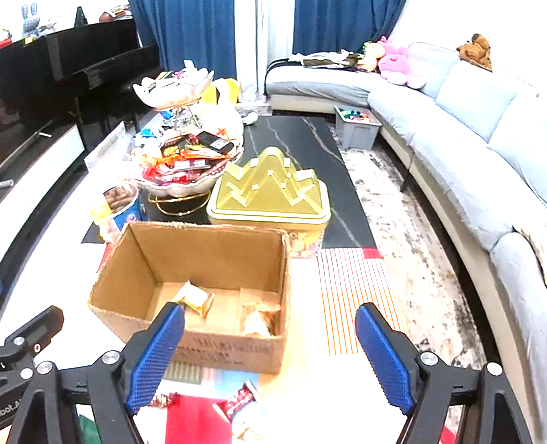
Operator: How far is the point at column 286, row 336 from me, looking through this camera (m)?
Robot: 0.228
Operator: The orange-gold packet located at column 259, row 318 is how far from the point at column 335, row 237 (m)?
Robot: 0.261
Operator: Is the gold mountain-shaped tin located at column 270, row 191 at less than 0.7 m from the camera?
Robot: Yep.
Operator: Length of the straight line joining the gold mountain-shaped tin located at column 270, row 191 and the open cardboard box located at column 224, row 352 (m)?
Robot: 0.248
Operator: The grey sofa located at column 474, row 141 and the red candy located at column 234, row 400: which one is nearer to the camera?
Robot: red candy
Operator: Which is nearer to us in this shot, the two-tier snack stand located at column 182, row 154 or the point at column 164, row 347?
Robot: point at column 164, row 347
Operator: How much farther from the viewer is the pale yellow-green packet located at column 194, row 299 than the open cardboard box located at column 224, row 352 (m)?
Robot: 0.116
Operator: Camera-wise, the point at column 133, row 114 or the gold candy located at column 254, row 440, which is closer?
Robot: gold candy located at column 254, row 440
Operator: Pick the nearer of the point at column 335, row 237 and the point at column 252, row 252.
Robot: point at column 252, row 252
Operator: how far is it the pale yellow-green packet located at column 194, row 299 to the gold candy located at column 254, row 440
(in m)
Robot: 0.231
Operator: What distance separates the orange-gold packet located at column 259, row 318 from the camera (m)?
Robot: 0.337
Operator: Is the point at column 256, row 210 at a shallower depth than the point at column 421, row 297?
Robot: Yep.
